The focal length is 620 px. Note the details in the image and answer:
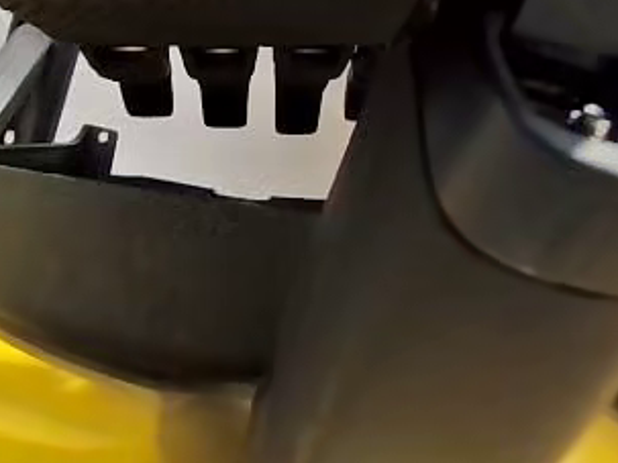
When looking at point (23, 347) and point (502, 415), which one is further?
point (23, 347)

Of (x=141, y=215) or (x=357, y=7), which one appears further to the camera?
(x=141, y=215)

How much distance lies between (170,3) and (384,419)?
0.054m

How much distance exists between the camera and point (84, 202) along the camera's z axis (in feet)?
0.377

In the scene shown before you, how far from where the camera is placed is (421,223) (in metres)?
0.061

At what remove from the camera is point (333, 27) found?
0.071 m

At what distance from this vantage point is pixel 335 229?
0.071 m

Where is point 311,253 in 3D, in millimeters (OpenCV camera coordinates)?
(0, 3, 77)

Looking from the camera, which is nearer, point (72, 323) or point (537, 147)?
point (537, 147)

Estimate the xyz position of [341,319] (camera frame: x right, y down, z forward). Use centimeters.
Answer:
(0.4, 1.0, 7.2)

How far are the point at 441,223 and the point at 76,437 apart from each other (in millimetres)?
92

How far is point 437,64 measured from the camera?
0.058 m

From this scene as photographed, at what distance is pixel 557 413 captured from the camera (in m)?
0.067

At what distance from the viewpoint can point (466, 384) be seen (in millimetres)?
66

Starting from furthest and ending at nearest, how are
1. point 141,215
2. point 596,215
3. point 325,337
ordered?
point 141,215
point 325,337
point 596,215

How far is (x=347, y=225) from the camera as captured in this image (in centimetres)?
6.8

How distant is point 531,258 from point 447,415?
2.3cm

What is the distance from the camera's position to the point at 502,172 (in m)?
0.055

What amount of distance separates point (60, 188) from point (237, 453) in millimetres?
64

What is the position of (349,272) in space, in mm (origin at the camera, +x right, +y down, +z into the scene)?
(4, 4, 69)

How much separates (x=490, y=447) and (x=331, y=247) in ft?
0.090

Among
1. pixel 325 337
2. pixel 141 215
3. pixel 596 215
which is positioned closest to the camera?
pixel 596 215
